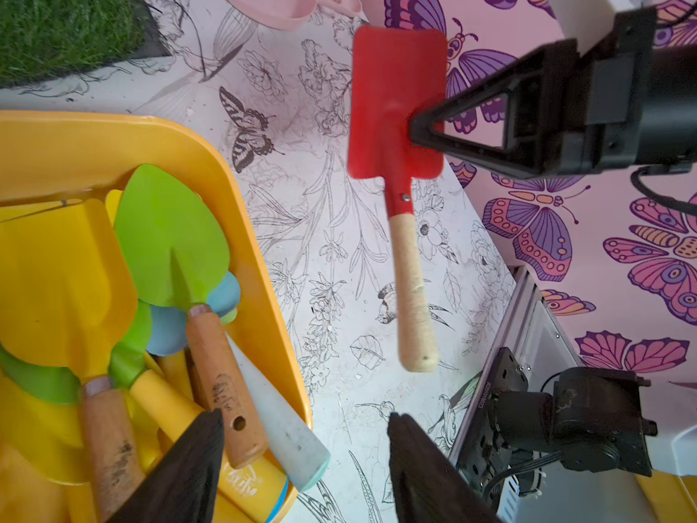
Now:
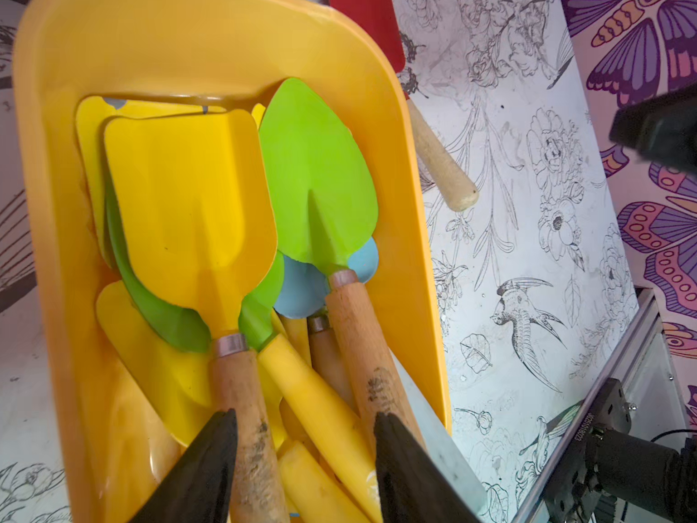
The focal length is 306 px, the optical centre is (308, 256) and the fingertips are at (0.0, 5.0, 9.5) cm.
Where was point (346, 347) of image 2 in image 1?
[198, 365]
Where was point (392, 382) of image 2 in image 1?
[231, 383]
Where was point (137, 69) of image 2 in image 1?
out of view
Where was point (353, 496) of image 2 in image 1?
[219, 489]
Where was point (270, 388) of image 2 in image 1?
[140, 417]
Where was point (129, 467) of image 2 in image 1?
out of view
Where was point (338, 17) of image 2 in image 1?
[159, 121]
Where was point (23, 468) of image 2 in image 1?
out of view
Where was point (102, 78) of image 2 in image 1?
out of view
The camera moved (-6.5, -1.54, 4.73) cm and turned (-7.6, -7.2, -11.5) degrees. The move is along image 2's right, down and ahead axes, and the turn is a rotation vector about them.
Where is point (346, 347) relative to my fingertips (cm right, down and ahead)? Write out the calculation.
Match in image 1: (198, 365)
Lens distortion: small
Corrected for the turn = (198, 365) rotated by (7.6, 7.2, 11.5) degrees = (228, 300)
Parallax in x = 228 - 346 = -118 px
Pixels from centre = 228 - 308 = -80 px
Depth = (focal length * move right - pixels from centre * move ahead) / parallax = (306 * (-6.5) - (-80) * 4.73) / (-118) = (-1989 - (-378.4)) / (-118) = -1610.6 / (-118) = 13.6 cm
Right of the camera ≈ 1.7 cm
Down from the camera ≈ 3.8 cm
Offset = (right, down, depth) - fingertips = (1.7, 3.8, 13.6) - (0.0, 5.0, 9.5) = (1.7, -1.2, 4.1) cm
Between the fingers? no
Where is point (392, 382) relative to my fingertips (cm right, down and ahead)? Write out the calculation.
Match in image 1: (231, 383)
Lens distortion: small
Corrected for the turn = (231, 383) rotated by (7.6, 7.2, 11.5) degrees = (255, 322)
Parallax in x = 255 - 392 = -137 px
Pixels from centre = 255 - 308 = -53 px
Depth = (focal length * move right - pixels from centre * move ahead) / parallax = (306 * (-6.5) - (-53) * 4.73) / (-137) = (-1989 - (-250.69)) / (-137) = -1738.31 / (-137) = 12.7 cm
Right of the camera ≈ 3.5 cm
Down from the camera ≈ 4.9 cm
Offset = (right, down, depth) - fingertips = (3.5, 4.9, 12.7) - (0.0, 5.0, 9.5) = (3.5, -0.1, 3.2) cm
Between the fingers? no
